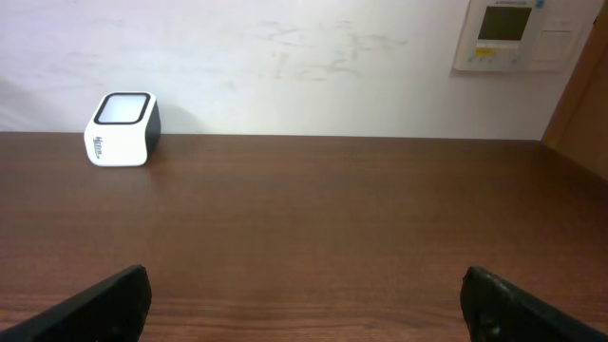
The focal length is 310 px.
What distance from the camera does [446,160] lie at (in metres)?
0.566

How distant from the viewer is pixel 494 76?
23.43 inches

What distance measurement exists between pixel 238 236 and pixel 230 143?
10.47 inches

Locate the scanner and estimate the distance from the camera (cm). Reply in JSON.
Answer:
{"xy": [123, 128], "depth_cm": 47.3}

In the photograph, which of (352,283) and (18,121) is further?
(18,121)

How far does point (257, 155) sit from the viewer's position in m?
0.553

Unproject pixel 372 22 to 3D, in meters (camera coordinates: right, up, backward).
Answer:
(0.125, 0.257, -0.535)

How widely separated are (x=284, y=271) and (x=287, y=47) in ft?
1.303

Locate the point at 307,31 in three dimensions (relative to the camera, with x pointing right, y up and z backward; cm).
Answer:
(1.1, 24.1, -53.8)

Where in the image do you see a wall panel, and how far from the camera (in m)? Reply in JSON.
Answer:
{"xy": [514, 34], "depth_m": 0.553}

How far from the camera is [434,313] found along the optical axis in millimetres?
283

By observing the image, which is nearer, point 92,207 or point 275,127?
point 92,207

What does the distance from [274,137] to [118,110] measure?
0.906 ft

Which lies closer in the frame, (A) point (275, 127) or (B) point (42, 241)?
(B) point (42, 241)

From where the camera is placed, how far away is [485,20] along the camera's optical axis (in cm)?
53.8

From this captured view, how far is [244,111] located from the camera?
0.605 m

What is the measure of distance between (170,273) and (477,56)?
615 millimetres

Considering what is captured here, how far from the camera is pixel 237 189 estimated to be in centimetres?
45.2

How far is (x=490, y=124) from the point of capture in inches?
25.48
